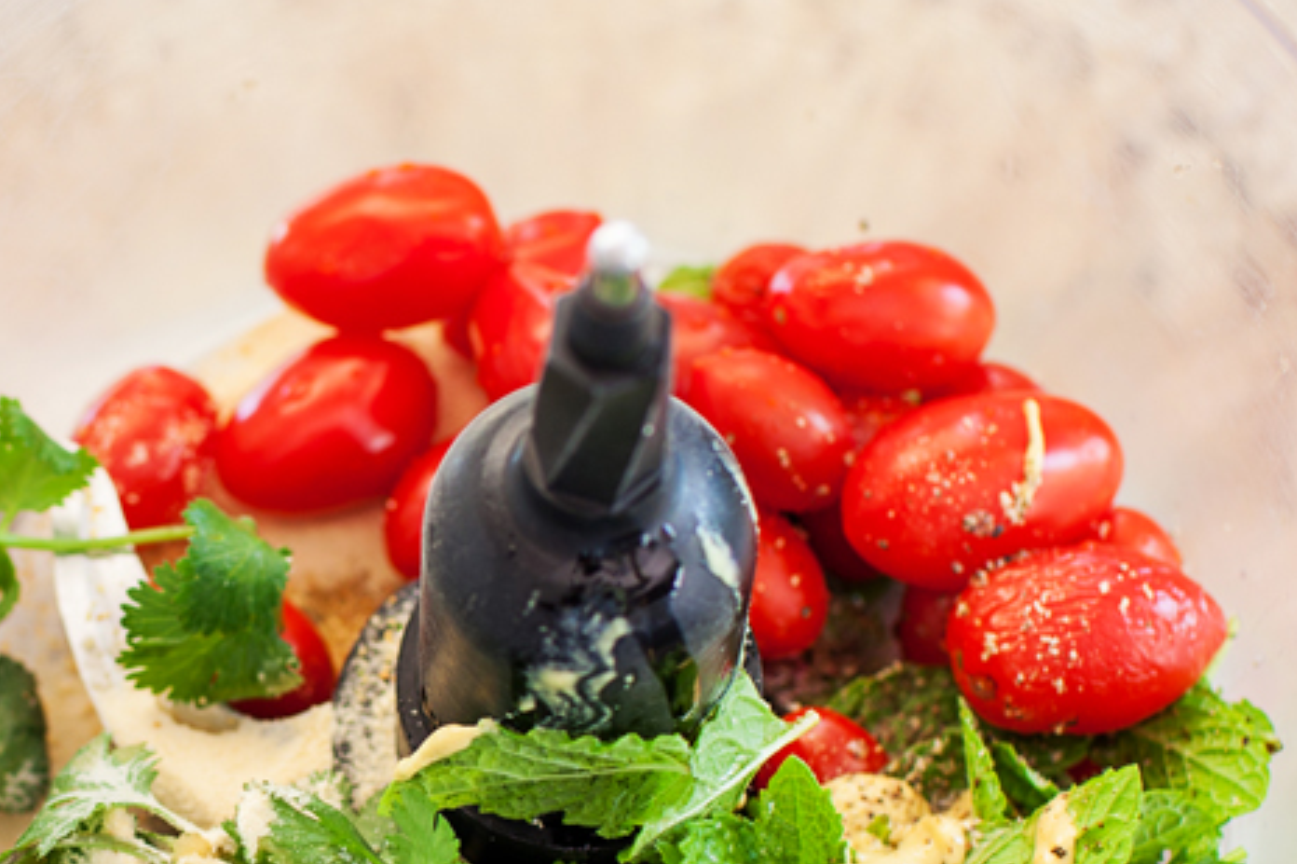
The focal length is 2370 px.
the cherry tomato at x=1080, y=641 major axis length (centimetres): 3.1
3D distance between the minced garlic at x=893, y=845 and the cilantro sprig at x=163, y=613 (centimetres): 8.4
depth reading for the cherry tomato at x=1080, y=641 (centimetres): 25.9
